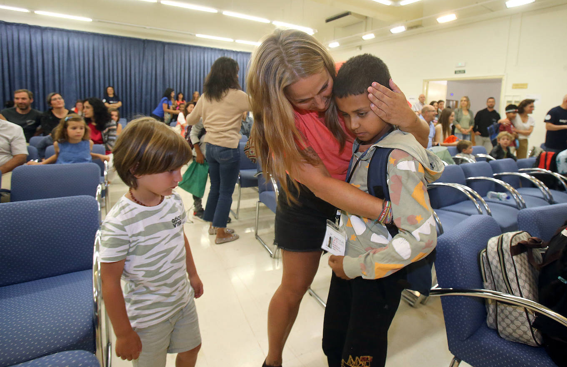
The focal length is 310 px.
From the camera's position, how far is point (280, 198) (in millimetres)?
1216

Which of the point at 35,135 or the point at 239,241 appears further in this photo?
the point at 35,135

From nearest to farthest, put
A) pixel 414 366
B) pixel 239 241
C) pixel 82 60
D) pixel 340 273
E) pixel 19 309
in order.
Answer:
pixel 340 273, pixel 19 309, pixel 414 366, pixel 239 241, pixel 82 60

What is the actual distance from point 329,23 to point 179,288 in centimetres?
1028

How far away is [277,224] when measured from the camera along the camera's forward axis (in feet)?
3.95

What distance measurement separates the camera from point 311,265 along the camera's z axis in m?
1.18

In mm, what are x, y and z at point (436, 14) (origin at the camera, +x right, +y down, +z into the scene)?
(3389, -3745, 6793)

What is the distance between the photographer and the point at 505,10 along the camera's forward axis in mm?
6021

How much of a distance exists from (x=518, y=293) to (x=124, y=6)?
31.0 ft

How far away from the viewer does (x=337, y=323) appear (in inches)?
42.0

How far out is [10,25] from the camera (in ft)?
25.9

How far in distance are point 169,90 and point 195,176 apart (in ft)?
19.8

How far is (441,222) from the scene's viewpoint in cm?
224

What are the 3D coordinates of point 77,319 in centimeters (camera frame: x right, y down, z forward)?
(-74, 49, 109)

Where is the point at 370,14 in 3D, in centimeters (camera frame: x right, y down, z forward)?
(203, -396, 720)

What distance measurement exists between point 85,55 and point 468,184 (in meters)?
10.1

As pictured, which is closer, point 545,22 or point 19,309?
point 19,309

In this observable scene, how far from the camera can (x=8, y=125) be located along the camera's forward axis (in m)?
2.57

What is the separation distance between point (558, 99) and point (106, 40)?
11.1 m

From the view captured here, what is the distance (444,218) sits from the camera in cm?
238

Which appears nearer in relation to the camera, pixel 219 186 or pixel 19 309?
pixel 19 309

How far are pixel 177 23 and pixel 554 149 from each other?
9.21 m

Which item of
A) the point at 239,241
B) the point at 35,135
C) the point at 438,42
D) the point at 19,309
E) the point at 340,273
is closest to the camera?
the point at 340,273
